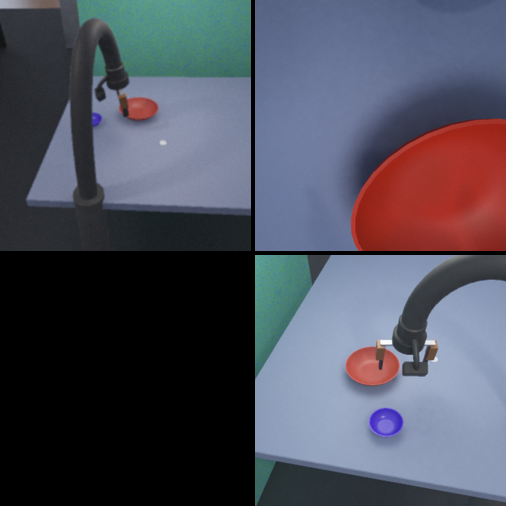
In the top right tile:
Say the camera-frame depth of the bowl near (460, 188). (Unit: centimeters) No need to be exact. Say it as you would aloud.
twenty-two centimetres
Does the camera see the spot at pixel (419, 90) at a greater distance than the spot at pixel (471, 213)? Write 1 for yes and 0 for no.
0
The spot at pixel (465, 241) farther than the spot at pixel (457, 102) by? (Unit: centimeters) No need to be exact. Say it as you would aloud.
five centimetres
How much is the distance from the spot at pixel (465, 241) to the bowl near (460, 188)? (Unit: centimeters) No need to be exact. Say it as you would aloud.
five centimetres
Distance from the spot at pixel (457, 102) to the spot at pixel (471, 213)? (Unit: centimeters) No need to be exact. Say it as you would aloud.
eleven centimetres
